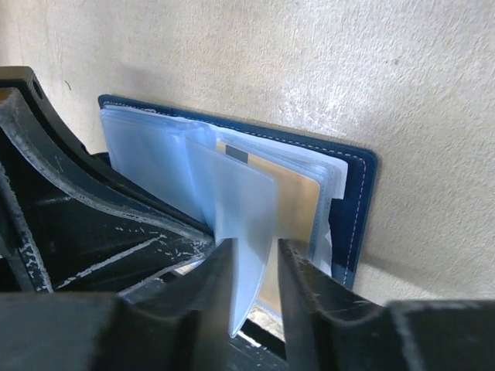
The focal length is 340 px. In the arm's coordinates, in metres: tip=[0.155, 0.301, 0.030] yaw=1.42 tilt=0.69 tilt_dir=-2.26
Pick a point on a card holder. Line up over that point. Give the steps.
Card holder: at (348, 212)
Spot straight below the gripper: (272, 235)
Offset right in the image: about 0.032 m
Offset up in the image: about 0.019 m
Image right, in the arm's axes = (cos(yaw), sin(yaw)) = (cos(1.42), sin(1.42)) = (0.150, 0.989)
Image up, in the arm's axes = (-sin(yaw), cos(yaw)) = (-0.989, 0.150)
Move = offset right * image right + offset up * image up = 0.032 * (0.150, 0.989) + 0.019 * (-0.989, 0.150) = (-0.014, 0.034) m
Target = tip + move = (0.155, 0.301) + (-0.014, 0.034) = (0.141, 0.335) m
Distance to move = sqrt((-0.014)^2 + 0.034^2) = 0.037 m
Lined up before moving (within 0.02 m)? 0.037 >= 0.02, so no
